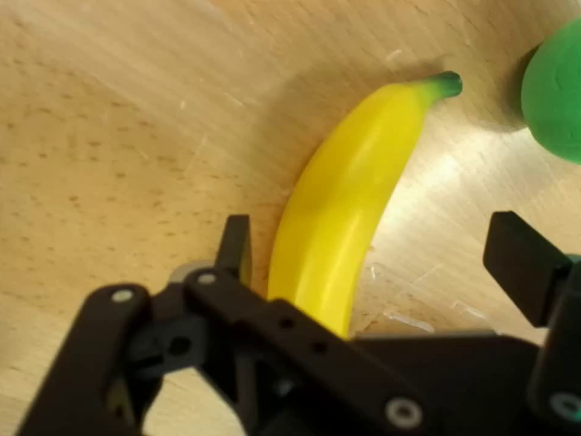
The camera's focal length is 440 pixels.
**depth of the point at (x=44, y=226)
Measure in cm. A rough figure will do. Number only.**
16

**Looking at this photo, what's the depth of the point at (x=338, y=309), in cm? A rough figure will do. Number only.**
16

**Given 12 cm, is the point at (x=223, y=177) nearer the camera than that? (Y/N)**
N.

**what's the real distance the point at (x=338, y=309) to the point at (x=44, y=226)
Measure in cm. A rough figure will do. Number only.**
11

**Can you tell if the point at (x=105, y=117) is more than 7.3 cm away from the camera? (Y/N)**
Y.

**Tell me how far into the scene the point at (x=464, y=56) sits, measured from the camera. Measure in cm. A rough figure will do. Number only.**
18

